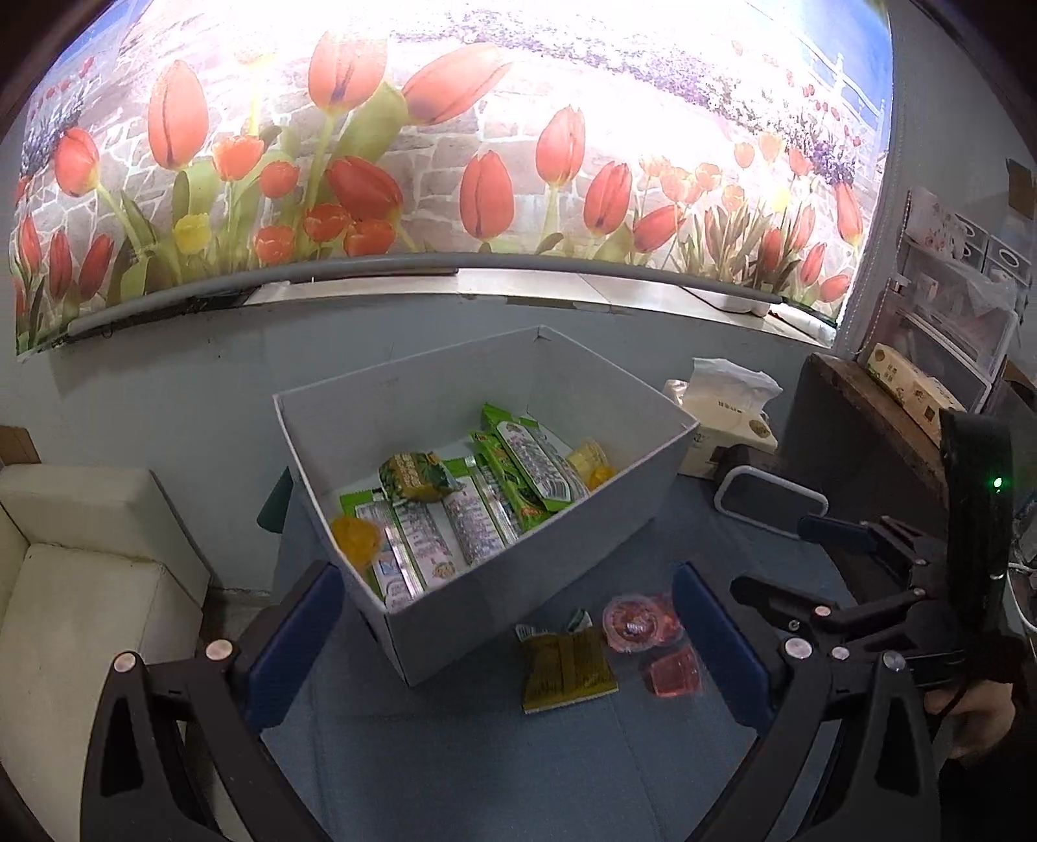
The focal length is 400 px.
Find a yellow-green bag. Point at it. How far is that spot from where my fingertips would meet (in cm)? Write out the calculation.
Where the fingertips would meet: pixel (512, 551), depth ≈ 13.1 cm
Yellow-green bag: pixel (415, 476), depth ≈ 34.3 cm
Ahead = object depth − fingertip depth = 34.3 − 13.1 = 21.2 cm
Right of the fingertips ≈ -8.5 cm
Down from the fingertips ≈ -1.0 cm
Total distance = √(ahead² + right² + down²) = √(21.2² + (-8.5)² + (-1.0)²) = 22.9 cm
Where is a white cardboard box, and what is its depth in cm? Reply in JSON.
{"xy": [551, 576], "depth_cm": 27.1}
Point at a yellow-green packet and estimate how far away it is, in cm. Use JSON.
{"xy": [566, 670], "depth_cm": 23.9}
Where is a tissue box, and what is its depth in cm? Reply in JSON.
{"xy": [725, 414], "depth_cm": 40.8}
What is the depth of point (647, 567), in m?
0.340
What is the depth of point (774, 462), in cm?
37.3
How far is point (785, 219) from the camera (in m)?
0.453
